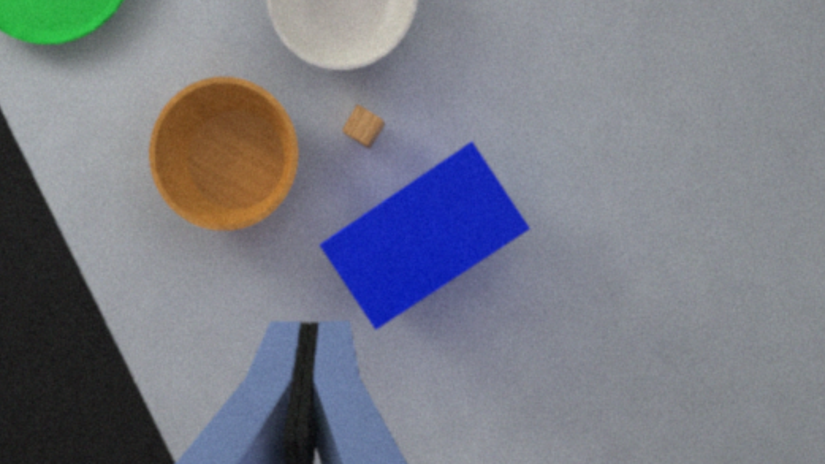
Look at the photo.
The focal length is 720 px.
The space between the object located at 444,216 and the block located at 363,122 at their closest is 2 inches.
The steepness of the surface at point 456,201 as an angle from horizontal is 0°.
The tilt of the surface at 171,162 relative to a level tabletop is 68°.
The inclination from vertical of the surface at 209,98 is 22°.
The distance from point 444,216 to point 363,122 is 6 inches.
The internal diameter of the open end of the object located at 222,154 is 4 inches.
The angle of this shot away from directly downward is 2°.
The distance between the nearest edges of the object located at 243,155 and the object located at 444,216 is 2 inches.
